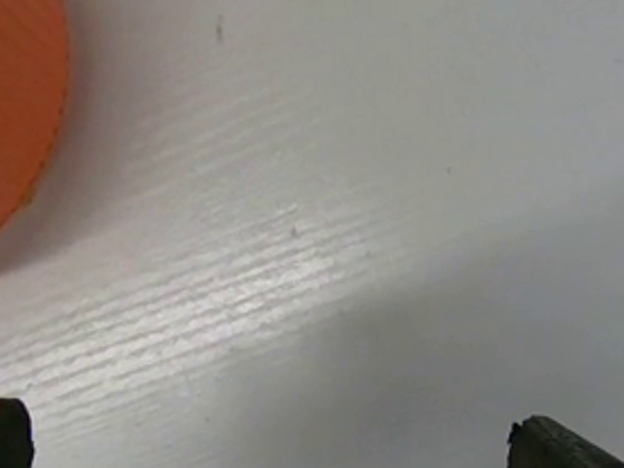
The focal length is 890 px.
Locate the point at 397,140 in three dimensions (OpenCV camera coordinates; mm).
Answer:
(28, -30, 291)

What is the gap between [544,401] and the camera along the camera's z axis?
0.282 meters

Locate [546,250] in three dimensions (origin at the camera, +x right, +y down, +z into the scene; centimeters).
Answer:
(7.5, 0.6, 28.7)

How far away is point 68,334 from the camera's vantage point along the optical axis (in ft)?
0.947

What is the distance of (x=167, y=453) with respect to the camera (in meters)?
0.284

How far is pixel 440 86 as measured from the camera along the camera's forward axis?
0.959 feet

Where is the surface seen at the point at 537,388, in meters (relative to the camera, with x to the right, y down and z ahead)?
(0.073, 0.050, 0.283)

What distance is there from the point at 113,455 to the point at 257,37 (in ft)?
0.475

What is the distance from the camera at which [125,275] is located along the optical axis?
0.290m

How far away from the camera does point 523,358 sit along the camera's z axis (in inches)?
11.17

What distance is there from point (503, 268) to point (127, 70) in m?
0.138

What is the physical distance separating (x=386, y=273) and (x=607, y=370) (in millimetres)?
78

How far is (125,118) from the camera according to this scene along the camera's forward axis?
294 mm

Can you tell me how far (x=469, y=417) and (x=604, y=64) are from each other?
12.2 centimetres

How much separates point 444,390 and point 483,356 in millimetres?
16

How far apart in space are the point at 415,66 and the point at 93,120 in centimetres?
10.6

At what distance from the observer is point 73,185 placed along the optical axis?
293 mm

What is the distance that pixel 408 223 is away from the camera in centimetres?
28.9
